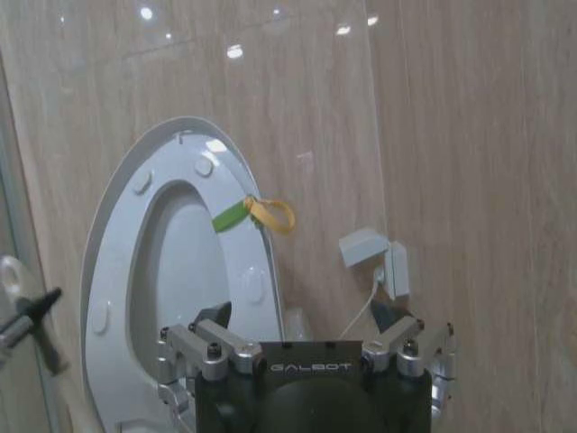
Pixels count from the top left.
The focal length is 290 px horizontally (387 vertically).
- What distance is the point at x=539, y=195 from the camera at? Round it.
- 0.28 m
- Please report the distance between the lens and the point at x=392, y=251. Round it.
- 0.68 m
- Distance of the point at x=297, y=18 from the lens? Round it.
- 0.80 m
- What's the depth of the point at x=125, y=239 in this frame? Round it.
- 0.56 m
